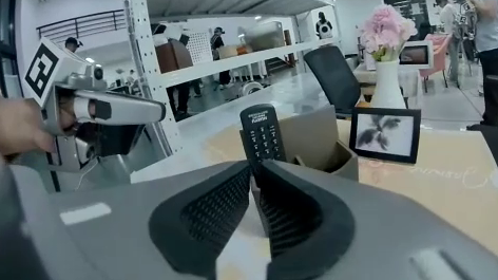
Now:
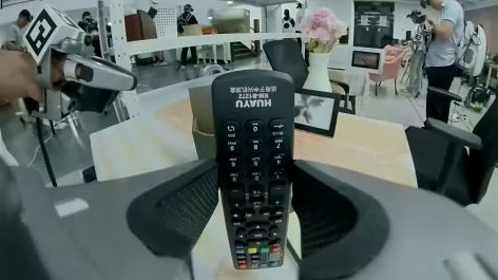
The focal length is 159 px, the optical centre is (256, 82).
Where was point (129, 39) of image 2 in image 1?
[163, 71]
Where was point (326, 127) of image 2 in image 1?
[406, 152]
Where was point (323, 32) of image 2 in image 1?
[391, 35]
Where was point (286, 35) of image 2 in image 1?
[322, 42]
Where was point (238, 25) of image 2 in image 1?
[272, 40]
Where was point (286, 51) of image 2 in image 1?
[324, 59]
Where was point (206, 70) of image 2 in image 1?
[245, 89]
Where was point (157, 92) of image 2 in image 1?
[197, 120]
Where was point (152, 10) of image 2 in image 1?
[184, 36]
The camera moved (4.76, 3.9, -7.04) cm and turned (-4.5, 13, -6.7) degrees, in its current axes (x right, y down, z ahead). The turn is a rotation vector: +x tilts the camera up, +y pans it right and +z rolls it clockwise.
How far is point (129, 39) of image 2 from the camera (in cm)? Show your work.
Match in image 1: (163, 71)
Lens distortion: too large to triangulate
Depth by eye: about 51.8 cm
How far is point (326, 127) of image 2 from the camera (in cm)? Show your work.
Match in image 1: (406, 152)
Lens distortion: too large to triangulate
Depth by eye: about 38.9 cm
